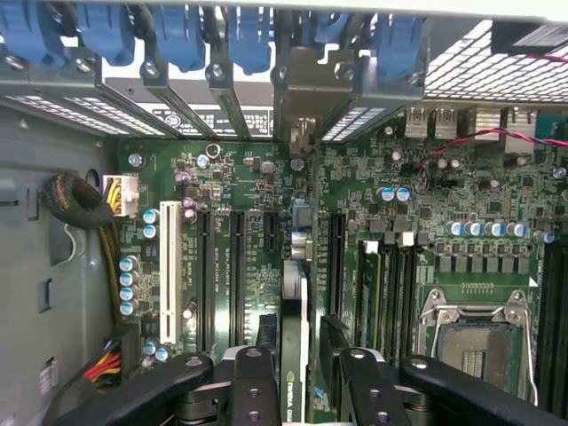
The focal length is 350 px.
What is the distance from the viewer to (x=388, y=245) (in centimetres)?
20.8

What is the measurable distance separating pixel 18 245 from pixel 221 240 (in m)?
0.105

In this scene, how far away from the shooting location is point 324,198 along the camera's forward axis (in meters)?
0.221

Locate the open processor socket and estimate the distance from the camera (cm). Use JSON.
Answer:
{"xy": [470, 337], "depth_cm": 22.8}

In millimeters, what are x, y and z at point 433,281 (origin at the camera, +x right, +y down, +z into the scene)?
(98, 42, 226)

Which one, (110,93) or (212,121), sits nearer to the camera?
(110,93)

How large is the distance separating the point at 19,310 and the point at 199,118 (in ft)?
0.367

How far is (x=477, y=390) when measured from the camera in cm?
8.6

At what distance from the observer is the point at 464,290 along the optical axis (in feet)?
0.745

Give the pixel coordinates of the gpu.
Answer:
[295, 356]

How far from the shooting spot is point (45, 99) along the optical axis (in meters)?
0.123

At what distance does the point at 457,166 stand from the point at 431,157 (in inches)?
0.64

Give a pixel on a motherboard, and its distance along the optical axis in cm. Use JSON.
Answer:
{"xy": [390, 223], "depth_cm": 22.2}

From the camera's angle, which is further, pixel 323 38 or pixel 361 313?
pixel 361 313

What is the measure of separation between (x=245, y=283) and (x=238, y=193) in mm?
57

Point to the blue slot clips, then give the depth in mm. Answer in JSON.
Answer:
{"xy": [178, 36], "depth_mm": 93}

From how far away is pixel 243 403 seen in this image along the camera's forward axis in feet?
0.258

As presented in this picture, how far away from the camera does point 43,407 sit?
15.9 centimetres

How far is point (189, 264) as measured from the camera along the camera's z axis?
219mm

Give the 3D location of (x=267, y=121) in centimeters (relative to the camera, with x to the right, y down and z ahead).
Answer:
(-0.7, -4.5, 16.4)

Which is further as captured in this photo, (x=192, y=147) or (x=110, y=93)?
(x=192, y=147)
